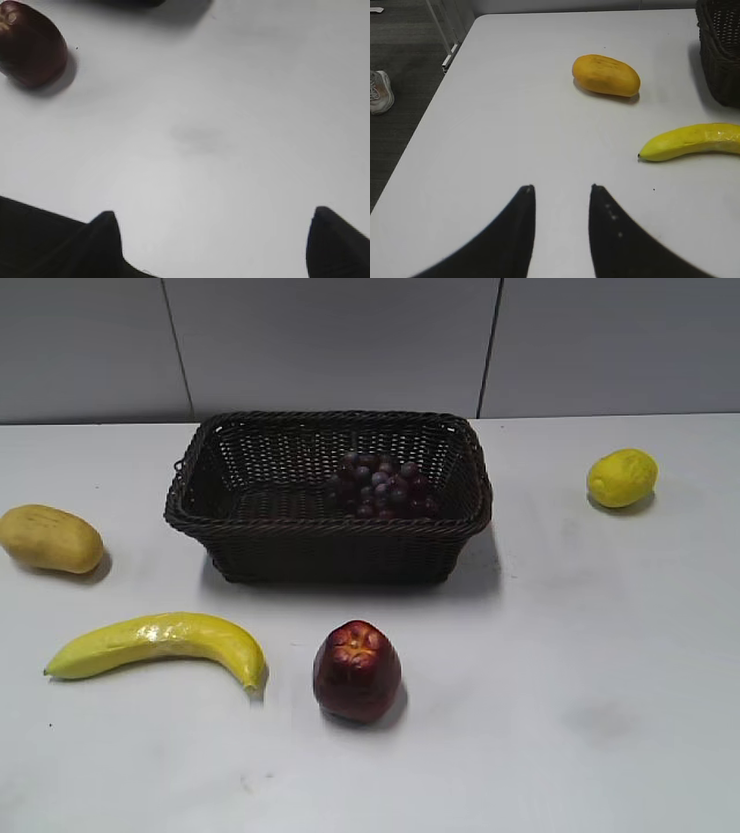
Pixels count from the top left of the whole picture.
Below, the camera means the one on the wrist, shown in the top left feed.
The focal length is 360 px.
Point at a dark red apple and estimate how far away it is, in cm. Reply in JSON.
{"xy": [23, 44], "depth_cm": 34.3}
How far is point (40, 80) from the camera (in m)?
0.378
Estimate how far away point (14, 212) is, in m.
1.216
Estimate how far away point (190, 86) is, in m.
0.389
